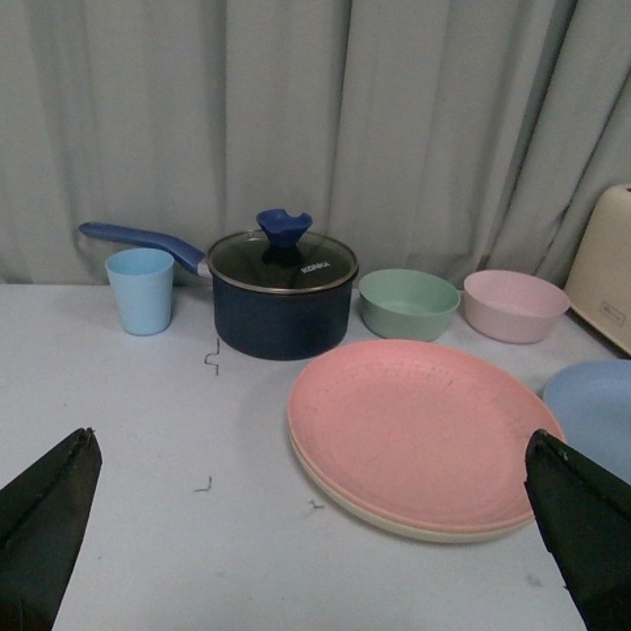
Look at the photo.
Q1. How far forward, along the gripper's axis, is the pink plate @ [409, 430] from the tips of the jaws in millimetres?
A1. Approx. 277mm.

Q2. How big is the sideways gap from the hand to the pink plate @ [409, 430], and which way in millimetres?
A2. Right: 130mm.

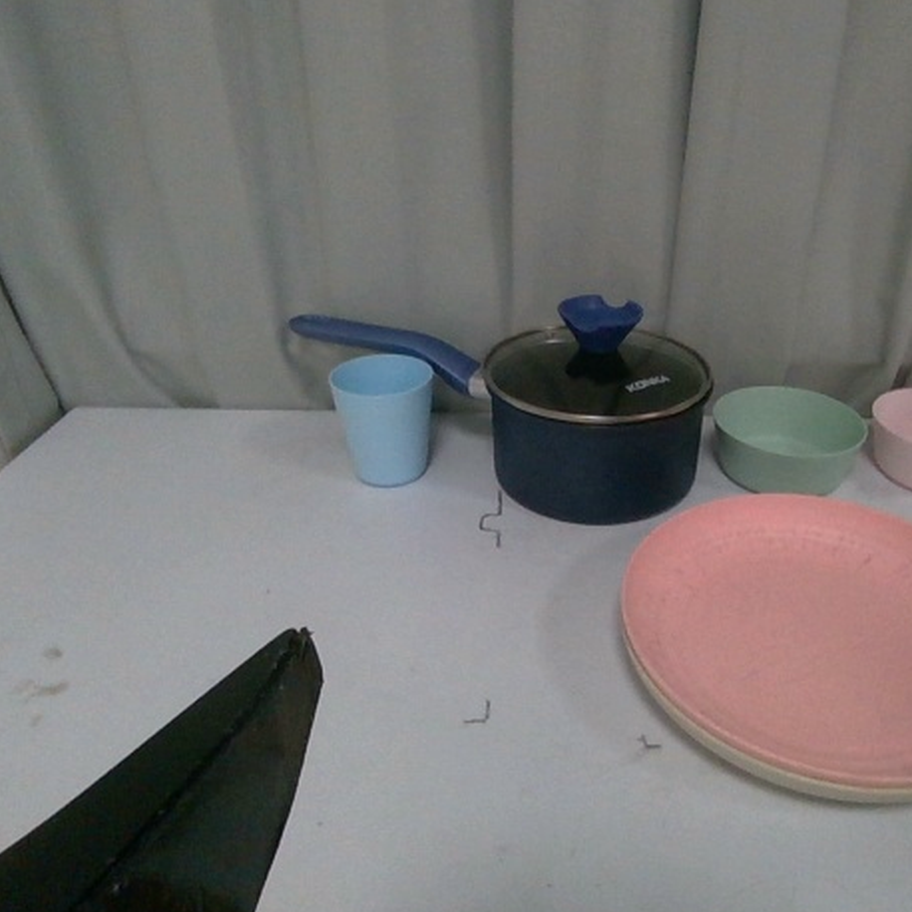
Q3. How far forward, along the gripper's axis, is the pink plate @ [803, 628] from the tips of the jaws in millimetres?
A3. Approx. 280mm.

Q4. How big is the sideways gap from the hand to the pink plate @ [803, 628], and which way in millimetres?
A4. Right: 139mm.

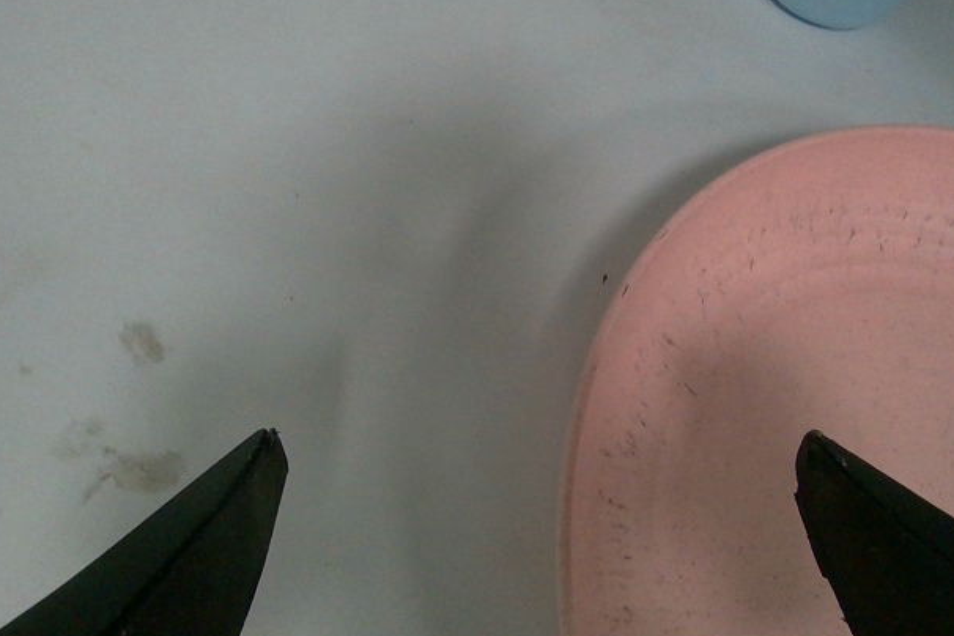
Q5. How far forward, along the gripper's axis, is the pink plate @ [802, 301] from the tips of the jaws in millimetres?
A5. Approx. 79mm.

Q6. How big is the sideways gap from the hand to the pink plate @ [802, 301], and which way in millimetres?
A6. Right: 87mm.

